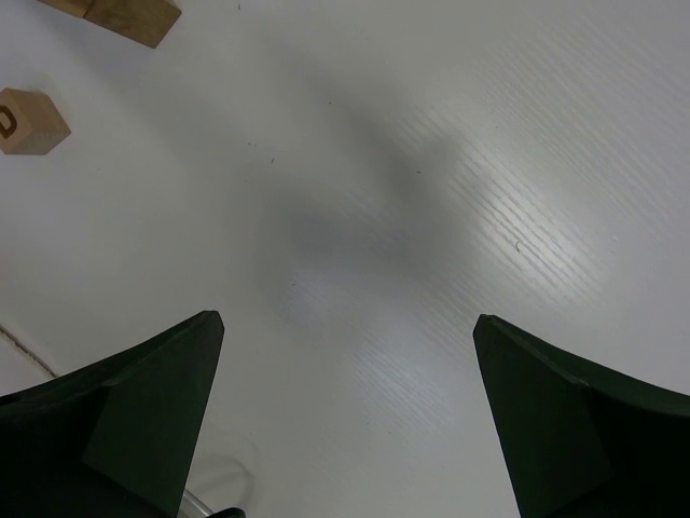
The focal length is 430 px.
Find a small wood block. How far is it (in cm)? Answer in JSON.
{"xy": [32, 124], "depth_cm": 26.2}
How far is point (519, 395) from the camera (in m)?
0.111
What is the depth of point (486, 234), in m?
0.255
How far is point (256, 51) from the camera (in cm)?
25.4
